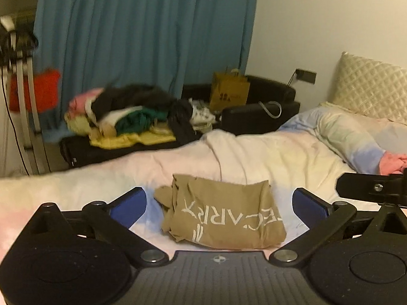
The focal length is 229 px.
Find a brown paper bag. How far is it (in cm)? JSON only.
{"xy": [230, 92], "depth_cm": 164.8}
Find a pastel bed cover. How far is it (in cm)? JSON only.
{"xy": [65, 197], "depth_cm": 43.8}
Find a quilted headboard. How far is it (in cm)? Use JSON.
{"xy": [400, 99], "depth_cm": 96.3}
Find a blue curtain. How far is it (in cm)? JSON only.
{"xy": [145, 14], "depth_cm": 132.5}
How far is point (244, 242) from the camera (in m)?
0.396
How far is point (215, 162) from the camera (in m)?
0.654
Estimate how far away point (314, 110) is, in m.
1.120
